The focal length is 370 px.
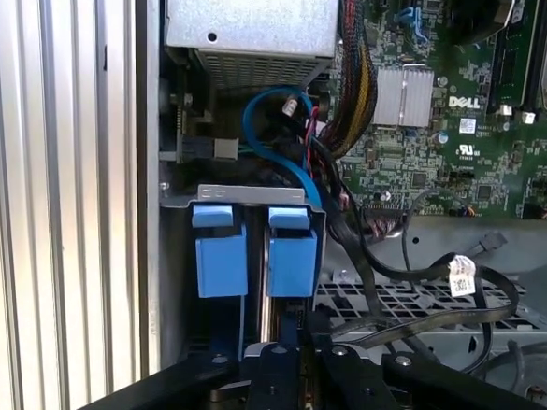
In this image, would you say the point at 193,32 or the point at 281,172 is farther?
the point at 281,172

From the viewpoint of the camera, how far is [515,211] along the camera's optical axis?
1.026 ft

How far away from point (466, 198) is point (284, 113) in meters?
0.185

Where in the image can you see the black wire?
(410, 325)

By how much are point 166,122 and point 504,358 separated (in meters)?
0.231

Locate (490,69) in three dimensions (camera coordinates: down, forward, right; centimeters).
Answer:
(-10.6, 29.0, 17.0)

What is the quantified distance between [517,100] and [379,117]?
0.318ft

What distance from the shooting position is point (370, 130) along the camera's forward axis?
0.949ft

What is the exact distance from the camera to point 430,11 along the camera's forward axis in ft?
0.913

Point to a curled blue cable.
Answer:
(290,165)

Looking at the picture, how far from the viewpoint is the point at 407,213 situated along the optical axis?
30.3cm

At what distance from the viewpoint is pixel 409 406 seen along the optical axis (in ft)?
0.312

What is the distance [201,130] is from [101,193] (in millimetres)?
160

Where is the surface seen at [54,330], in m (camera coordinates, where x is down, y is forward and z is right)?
(0.110, 0.319, -0.193)

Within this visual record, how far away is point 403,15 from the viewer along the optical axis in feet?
0.877

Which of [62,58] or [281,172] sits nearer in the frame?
[281,172]

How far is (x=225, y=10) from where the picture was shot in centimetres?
13.3

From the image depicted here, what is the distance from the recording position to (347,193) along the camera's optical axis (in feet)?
0.945

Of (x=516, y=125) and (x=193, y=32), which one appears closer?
(x=193, y=32)
